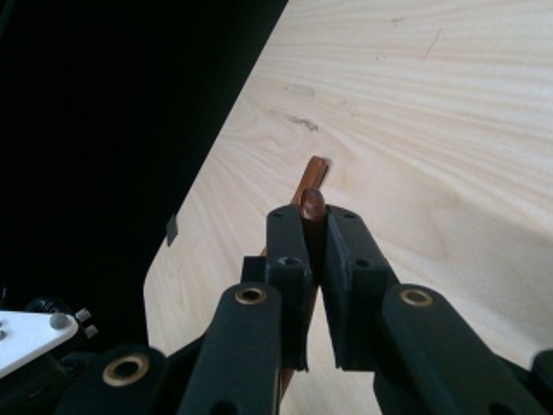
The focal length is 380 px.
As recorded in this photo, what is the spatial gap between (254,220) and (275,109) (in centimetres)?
10.9

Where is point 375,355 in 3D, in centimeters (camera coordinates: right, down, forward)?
(1.9, 2.9, 7.4)

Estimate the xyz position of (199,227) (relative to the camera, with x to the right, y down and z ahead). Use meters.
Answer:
(-0.079, 0.020, 0.382)

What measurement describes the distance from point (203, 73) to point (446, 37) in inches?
35.01

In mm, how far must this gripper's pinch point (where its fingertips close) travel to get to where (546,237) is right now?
80

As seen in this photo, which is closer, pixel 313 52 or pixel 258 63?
pixel 313 52

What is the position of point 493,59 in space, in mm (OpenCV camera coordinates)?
(94, -64, 164)

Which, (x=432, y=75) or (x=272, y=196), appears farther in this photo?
(x=272, y=196)

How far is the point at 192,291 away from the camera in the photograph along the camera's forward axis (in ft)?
1.102

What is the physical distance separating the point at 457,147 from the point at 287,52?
0.247 m

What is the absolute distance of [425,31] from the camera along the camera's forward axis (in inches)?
8.17

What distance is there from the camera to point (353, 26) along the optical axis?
27.7 cm

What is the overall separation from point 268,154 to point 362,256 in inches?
9.48

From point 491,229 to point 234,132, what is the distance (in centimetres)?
30.8

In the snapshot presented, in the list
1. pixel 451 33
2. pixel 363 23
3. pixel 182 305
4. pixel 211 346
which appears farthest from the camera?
pixel 182 305

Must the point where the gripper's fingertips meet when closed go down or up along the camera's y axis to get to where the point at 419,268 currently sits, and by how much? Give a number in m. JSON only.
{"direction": "down", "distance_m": 0.019}

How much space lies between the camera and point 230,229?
1.046 feet

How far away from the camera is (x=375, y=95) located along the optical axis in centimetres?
22.3

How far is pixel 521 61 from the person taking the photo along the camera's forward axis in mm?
152

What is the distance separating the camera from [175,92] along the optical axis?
0.982 m

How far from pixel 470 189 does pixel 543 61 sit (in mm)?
55

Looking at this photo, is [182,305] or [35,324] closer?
[35,324]

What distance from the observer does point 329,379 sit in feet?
0.563

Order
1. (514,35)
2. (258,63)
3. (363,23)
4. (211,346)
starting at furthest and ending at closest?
(258,63), (363,23), (514,35), (211,346)

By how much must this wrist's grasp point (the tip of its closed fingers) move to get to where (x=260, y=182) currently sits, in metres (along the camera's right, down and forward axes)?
(-0.021, -0.027, 0.194)

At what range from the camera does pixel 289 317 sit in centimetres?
7.5

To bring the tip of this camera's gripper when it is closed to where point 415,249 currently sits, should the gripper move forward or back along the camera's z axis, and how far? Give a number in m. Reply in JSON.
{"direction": "forward", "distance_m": 0.048}
